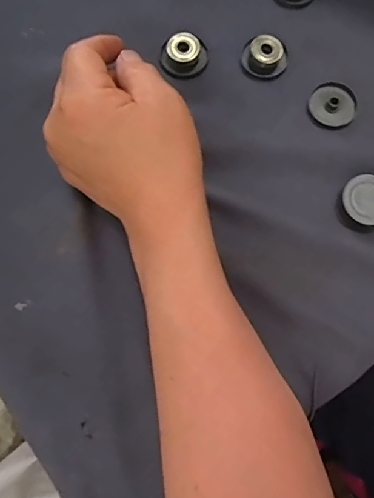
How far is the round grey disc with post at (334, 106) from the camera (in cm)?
30.7
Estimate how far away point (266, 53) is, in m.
0.307
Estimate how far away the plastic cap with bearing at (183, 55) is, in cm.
31.0
